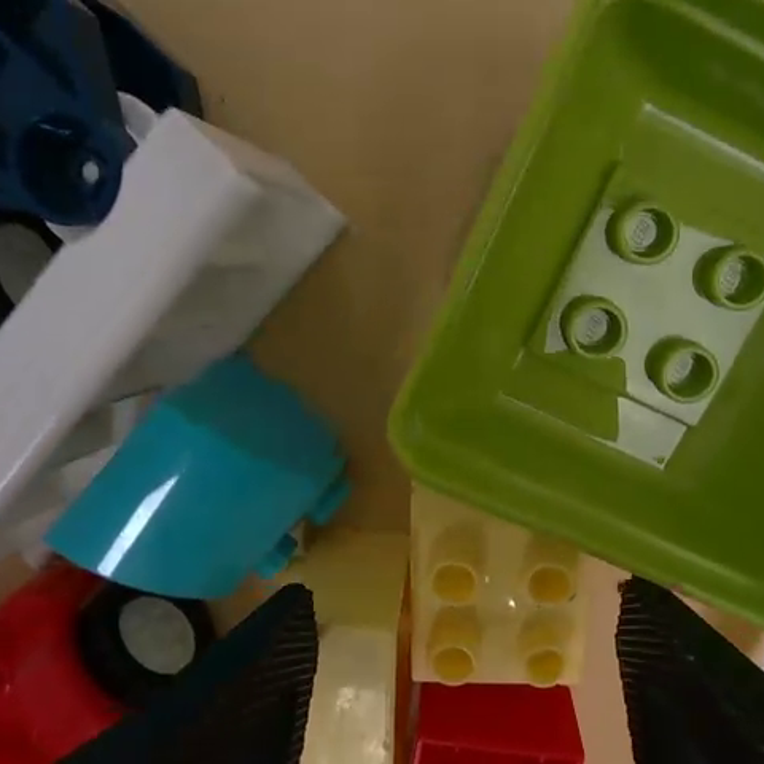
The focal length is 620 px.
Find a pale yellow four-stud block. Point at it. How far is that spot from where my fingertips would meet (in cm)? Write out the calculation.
Where the fingertips would meet: at (470, 613), depth ~ 9.5 cm
Pale yellow four-stud block: at (500, 594), depth ~ 10.9 cm
Forward = object depth - fingertip depth = 10.9 - 9.5 = 1.4 cm
Right of the fingertips ~ 0.5 cm
Down from the fingertips ~ 0.2 cm
Distance = sqrt(forward**2 + right**2 + down**2) = sqrt(1.4**2 + 0.5**2 + 0.2**2) = 1.5 cm
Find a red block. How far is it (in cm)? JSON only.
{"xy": [497, 721], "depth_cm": 11.9}
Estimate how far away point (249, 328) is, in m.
0.115
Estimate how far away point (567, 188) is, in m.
0.090
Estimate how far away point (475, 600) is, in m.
0.108
